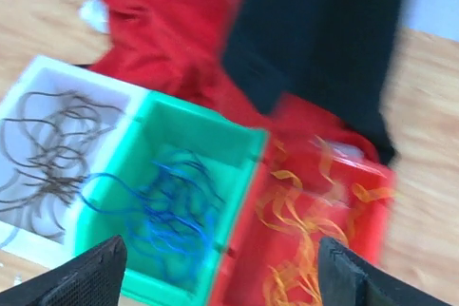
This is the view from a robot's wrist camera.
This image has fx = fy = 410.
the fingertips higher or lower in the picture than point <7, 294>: higher
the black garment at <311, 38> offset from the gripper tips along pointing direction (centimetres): 8.8
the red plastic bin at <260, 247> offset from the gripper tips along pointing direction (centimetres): 14.0
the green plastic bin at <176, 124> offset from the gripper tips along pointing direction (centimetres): 23.4
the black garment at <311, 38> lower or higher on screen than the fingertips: higher
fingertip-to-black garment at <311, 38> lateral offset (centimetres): right by 3.8
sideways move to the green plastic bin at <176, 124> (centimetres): left by 5.7
